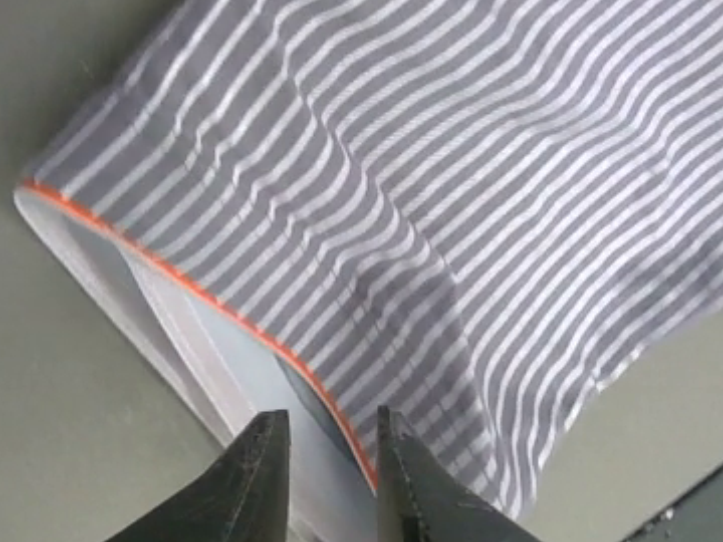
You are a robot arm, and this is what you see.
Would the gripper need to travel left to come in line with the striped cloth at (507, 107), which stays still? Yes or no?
no
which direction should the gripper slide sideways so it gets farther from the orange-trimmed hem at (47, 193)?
right
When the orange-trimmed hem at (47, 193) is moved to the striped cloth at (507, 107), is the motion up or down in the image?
up
